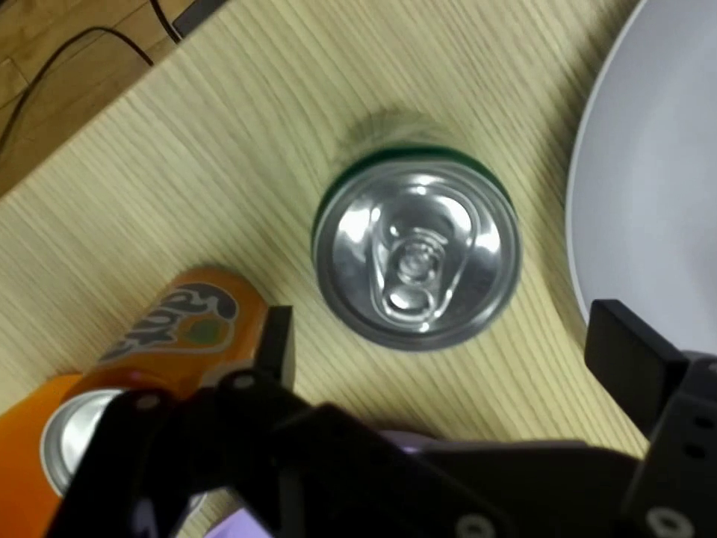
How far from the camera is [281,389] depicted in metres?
0.11

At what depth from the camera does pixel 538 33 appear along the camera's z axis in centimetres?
22.3

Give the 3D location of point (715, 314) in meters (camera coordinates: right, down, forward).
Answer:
(0.162, 0.021, 0.255)

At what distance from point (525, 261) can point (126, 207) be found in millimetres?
186

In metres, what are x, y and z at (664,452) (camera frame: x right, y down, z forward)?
(0.048, 0.029, 0.089)

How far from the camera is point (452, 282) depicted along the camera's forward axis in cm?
18.5

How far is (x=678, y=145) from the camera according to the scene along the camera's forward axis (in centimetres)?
23.2

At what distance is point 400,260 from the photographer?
0.18 metres

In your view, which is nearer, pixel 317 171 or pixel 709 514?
pixel 709 514

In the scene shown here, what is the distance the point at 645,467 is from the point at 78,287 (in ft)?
0.85

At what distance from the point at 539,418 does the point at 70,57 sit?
981 millimetres

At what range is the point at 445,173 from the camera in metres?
0.17

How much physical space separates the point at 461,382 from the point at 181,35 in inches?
32.76

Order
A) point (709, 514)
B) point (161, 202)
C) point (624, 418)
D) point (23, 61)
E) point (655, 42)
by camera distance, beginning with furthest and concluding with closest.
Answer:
1. point (23, 61)
2. point (624, 418)
3. point (161, 202)
4. point (655, 42)
5. point (709, 514)

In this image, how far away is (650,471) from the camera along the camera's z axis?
8.3 cm

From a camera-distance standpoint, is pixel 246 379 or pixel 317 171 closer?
pixel 246 379

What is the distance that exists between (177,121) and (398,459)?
198 mm

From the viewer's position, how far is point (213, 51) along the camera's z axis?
228 millimetres

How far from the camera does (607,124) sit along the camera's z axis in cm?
22.6

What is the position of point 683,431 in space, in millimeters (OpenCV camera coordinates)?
(54, 27, 94)

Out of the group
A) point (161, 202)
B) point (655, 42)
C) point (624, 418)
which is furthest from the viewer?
point (624, 418)

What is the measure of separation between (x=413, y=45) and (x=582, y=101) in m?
0.07

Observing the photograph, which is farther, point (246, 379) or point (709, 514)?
point (246, 379)
